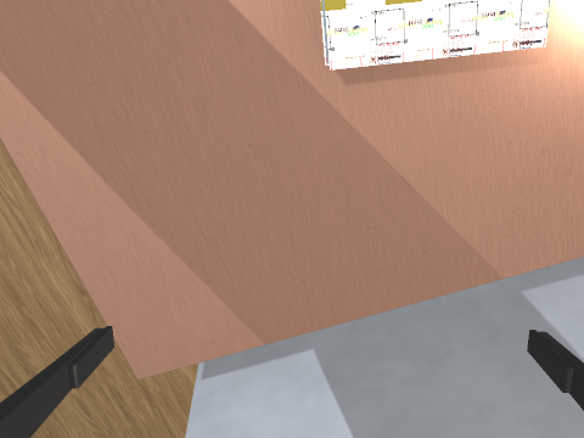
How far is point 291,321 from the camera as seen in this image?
47.8cm

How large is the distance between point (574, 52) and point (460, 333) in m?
0.383

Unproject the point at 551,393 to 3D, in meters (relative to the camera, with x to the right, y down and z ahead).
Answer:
(0.290, 0.195, 0.500)

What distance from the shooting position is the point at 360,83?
0.382 metres

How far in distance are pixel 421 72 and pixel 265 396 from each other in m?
0.456

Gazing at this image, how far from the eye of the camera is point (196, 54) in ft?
1.204

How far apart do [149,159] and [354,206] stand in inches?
7.27

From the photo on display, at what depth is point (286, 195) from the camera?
42.0cm

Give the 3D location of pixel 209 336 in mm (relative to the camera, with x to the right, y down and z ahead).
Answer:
(-83, 120, 479)

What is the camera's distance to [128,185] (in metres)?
0.408

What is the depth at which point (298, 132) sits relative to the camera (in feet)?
1.300

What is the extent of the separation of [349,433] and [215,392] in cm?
21.3

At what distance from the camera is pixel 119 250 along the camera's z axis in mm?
433

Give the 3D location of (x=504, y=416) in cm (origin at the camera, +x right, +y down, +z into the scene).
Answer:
(23.2, 21.6, 49.3)

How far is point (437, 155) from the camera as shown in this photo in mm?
411

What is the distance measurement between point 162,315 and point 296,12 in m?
0.305

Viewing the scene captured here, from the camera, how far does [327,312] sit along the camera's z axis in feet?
1.559
